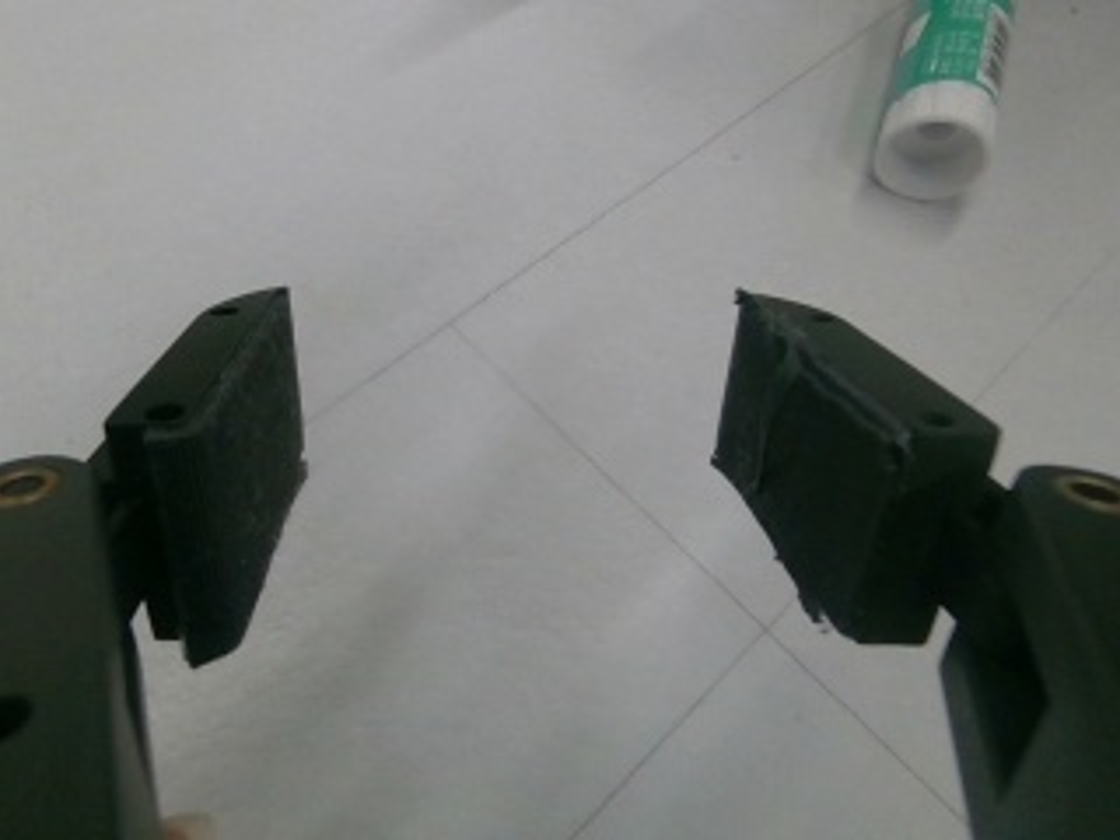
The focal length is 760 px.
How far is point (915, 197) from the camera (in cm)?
19.7
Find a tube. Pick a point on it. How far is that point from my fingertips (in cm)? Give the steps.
Where the fingertips would meet: pixel (495, 387), depth ≈ 10.8 cm
Tube: pixel (946, 89), depth ≈ 18.1 cm
Forward = object depth - fingertip depth = 18.1 - 10.8 = 7.3 cm
Right of the fingertips ≈ 11.2 cm
Down from the fingertips ≈ -7.5 cm
Total distance = √(forward² + right² + down²) = √(7.3² + 11.2² + (-7.5)²) = 15.3 cm
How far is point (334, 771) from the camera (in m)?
0.131
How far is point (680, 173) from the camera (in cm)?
20.1
